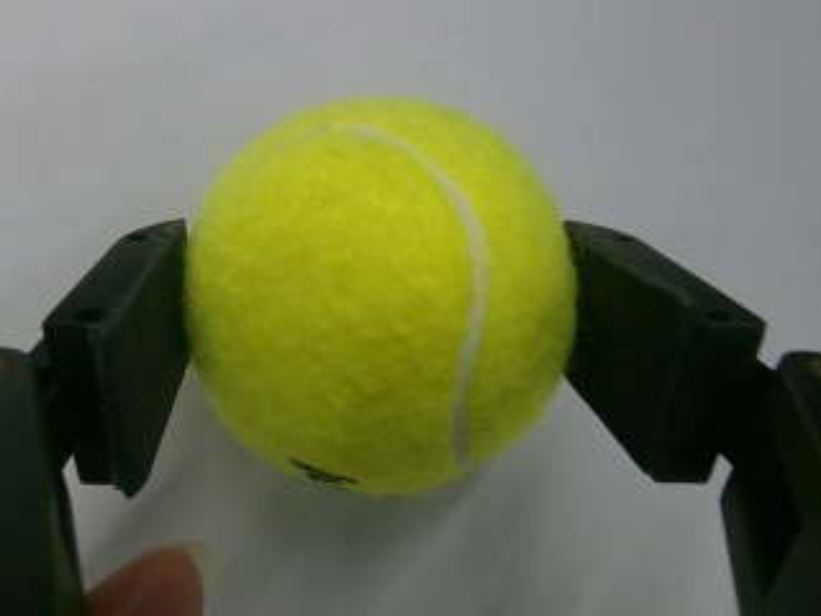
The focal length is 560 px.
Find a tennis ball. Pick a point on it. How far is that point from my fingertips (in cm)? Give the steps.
Where the fingertips would meet: pixel (360, 283), depth ≈ 10.8 cm
Tennis ball: pixel (378, 270), depth ≈ 7.5 cm
Forward = object depth - fingertip depth = 7.5 - 10.8 = -3.3 cm
Right of the fingertips ≈ 0.1 cm
Down from the fingertips ≈ 0.0 cm
Distance = √(forward² + right² + down²) = √((-3.3)² + 0.1² + 0.0²) = 3.3 cm
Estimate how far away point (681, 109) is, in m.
0.175
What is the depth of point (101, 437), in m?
0.077
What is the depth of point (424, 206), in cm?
7.7
